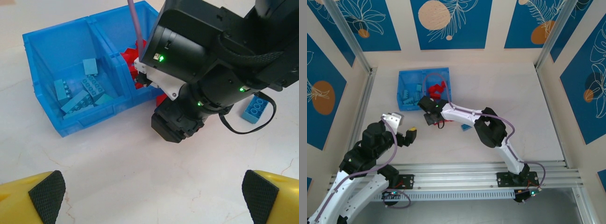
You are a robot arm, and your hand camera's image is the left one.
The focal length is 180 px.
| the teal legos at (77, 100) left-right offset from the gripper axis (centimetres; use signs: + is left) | +15.6 |
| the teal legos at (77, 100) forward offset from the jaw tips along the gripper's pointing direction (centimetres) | 28.7 |
